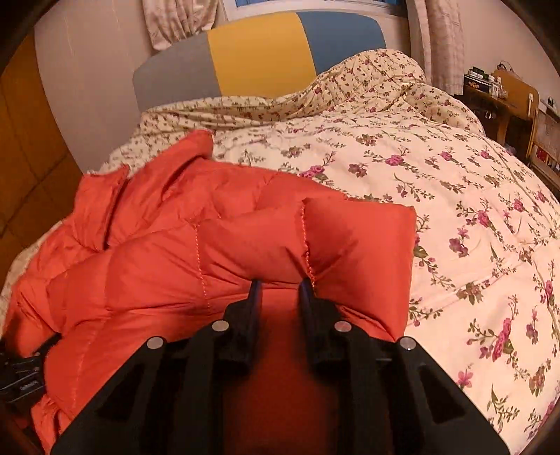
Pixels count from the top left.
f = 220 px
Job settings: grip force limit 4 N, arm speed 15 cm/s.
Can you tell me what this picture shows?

A robot's dark gripper is at a big, puffy red piece of fabric on a bed with floral bedding, with a padded headboard and curtains behind it.

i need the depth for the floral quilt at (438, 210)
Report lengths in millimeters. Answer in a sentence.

The depth at the floral quilt at (438, 210) is 150mm.

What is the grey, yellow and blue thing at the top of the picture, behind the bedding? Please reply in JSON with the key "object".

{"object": "padded headboard"}

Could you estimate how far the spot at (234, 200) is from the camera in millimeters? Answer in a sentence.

Along the camera's viewing axis, the spot at (234, 200) is 150mm out.

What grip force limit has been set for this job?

The grip force limit is set to 4 N.

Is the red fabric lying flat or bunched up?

Bunched up

